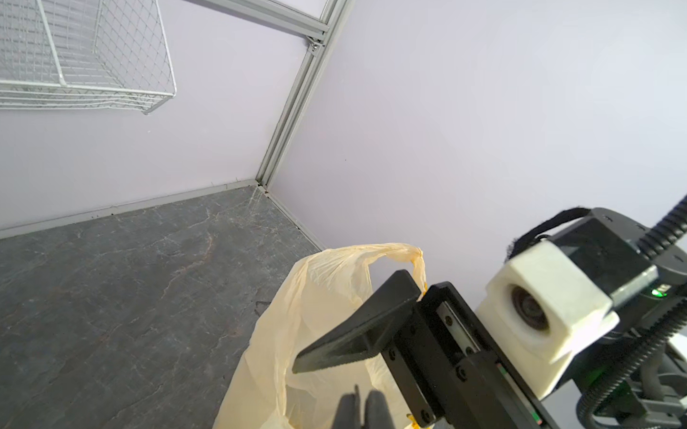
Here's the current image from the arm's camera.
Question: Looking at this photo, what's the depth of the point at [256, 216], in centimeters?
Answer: 79.4

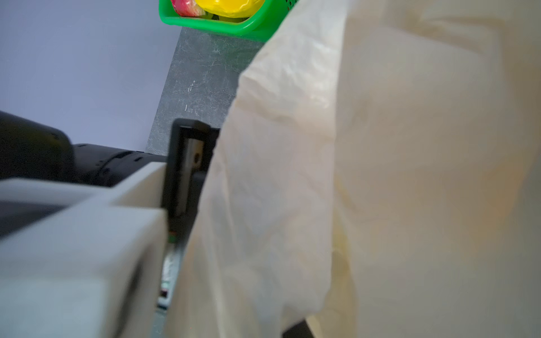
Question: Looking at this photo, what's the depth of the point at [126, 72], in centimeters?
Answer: 55.7

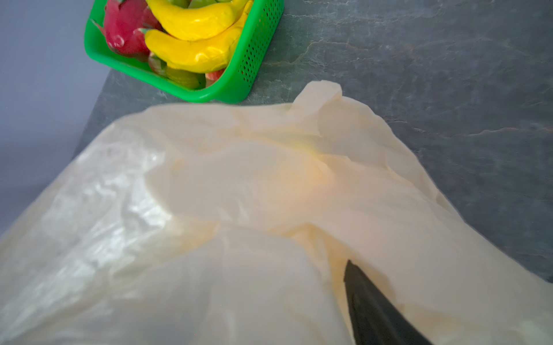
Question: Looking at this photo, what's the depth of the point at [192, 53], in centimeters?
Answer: 27.1

